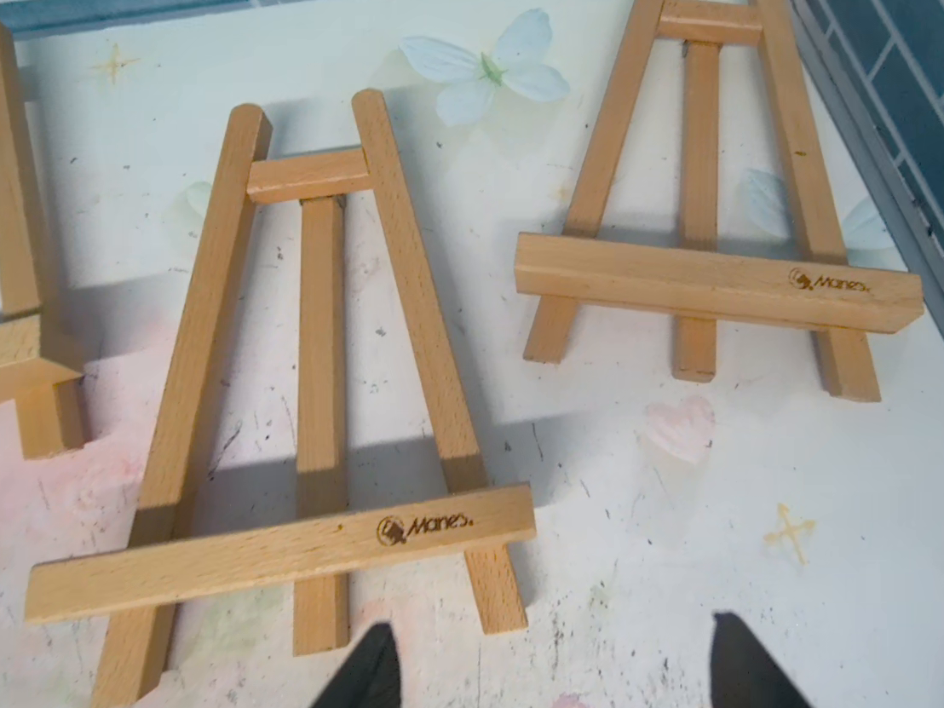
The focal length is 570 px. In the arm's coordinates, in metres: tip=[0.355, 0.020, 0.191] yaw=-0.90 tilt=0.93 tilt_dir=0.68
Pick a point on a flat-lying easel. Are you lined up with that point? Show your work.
Flat-lying easel: pixel (825, 296)
Spot straight below the gripper: (548, 632)
Gap right in the image ≈ 0.131 m
Gap up in the image ≈ 0.133 m
Image right, in the arm's axes = (cos(yaw), sin(yaw)) = (cos(-0.90), sin(-0.90)) = (0.622, -0.783)
Image up, in the arm's axes = (-sin(yaw), cos(yaw)) = (0.783, 0.622)
Move = gap right · image right + gap up · image up = 0.131 · (0.622, -0.783) + 0.133 · (0.783, 0.622) = (0.186, -0.020) m
Goal = tip + move = (0.355, 0.020) + (0.186, -0.020) = (0.541, 0.000) m
Length of the move = √(0.186² + (-0.020)²) = 0.187 m
Lined up (within 0.02 m)? 0.187 ≥ 0.02, so no
